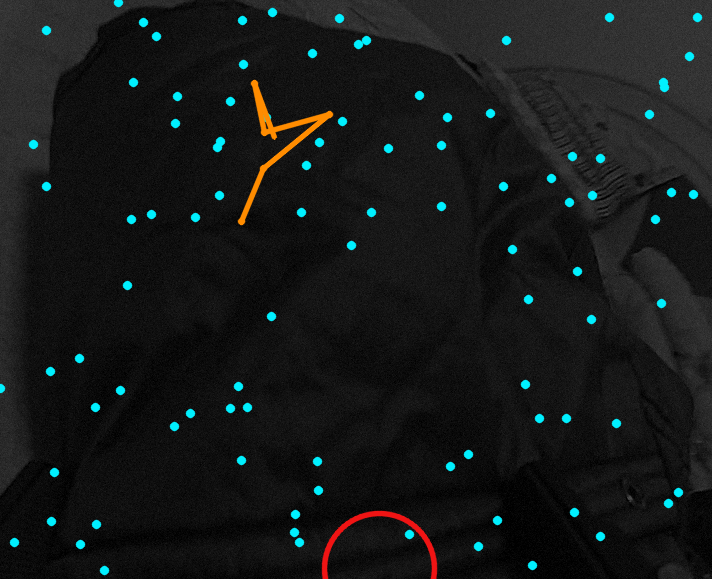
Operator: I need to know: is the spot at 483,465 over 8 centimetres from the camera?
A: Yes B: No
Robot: A
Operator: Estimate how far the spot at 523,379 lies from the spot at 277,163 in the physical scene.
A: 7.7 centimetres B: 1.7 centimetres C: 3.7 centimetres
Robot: A
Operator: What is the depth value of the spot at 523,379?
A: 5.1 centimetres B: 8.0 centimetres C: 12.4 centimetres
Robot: C
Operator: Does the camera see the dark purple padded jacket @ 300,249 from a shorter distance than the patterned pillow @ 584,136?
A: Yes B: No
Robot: A
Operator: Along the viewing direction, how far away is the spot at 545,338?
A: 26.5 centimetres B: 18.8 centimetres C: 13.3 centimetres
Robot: C
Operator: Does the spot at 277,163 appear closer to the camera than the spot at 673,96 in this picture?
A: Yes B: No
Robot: A
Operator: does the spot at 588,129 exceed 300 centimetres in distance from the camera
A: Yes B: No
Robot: B
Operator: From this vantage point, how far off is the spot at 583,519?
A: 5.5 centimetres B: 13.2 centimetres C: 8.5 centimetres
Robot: C
